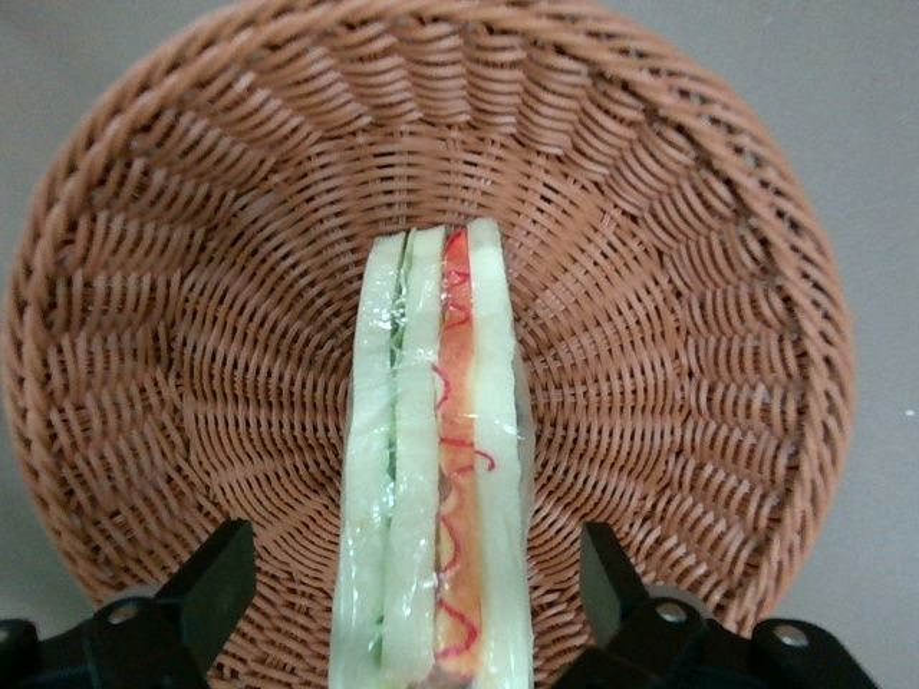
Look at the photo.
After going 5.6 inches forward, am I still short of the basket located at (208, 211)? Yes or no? No
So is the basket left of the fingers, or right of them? Left
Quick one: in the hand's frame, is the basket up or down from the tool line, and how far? Up by 3.8 inches
